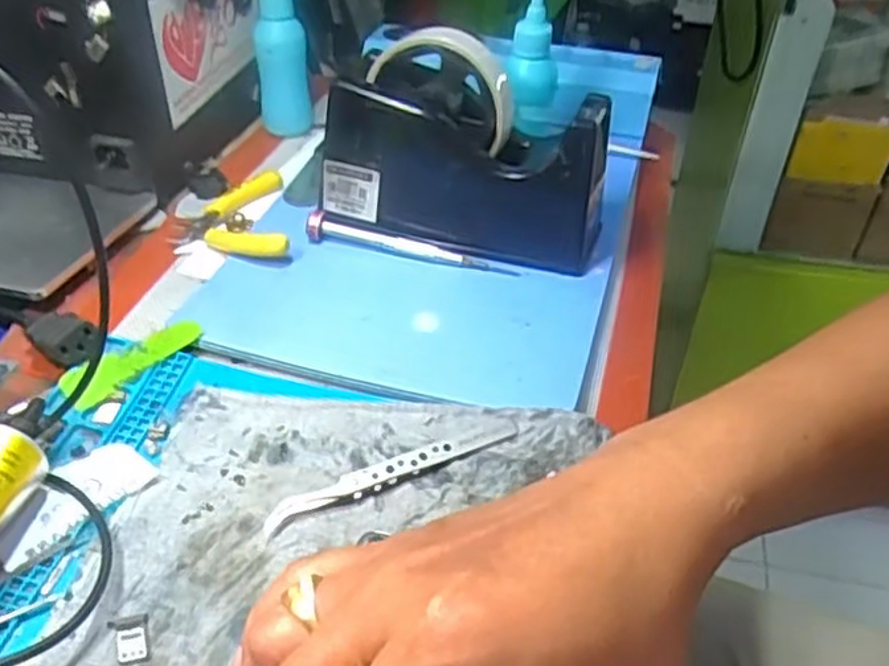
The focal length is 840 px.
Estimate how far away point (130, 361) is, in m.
0.403
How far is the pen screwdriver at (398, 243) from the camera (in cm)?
48.1
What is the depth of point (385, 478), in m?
0.352
